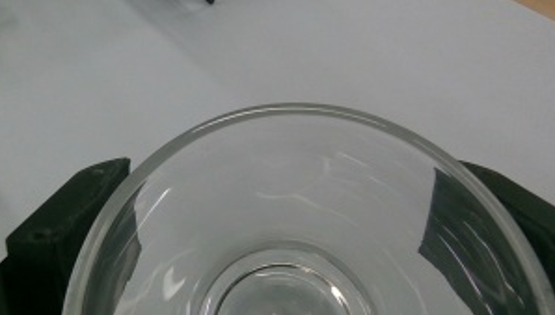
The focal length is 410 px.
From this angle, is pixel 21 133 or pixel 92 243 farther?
pixel 21 133

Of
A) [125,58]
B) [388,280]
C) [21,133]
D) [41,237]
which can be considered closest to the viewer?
[41,237]

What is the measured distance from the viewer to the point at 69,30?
0.219 metres

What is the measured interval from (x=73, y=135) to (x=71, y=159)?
0.044 feet

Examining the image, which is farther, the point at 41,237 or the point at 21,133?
the point at 21,133

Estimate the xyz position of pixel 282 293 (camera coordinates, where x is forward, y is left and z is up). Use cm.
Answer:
(12.6, -0.1, -4.2)

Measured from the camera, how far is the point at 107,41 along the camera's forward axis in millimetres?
215

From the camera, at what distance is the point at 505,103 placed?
8.01 inches

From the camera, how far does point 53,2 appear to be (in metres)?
0.230

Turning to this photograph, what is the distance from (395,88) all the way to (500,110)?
0.163 ft

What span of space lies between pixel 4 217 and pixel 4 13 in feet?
0.434

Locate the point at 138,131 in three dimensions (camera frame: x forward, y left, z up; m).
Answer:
(0.188, 0.066, 0.012)

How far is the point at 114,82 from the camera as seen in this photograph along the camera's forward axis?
0.201 metres

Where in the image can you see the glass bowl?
(302, 241)

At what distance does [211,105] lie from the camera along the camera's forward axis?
19.6 centimetres

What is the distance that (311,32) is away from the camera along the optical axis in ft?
0.733

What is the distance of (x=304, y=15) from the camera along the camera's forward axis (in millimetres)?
229

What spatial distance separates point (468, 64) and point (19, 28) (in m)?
0.246
